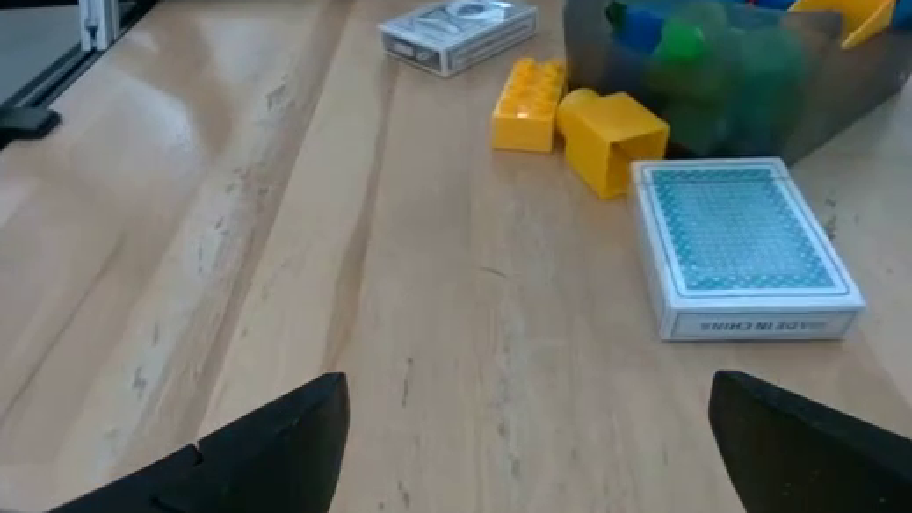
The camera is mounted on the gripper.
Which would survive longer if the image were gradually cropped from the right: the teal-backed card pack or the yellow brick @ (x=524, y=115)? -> The yellow brick
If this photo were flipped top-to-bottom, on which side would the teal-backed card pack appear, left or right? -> Right
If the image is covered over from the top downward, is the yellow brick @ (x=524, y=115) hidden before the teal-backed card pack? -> Yes
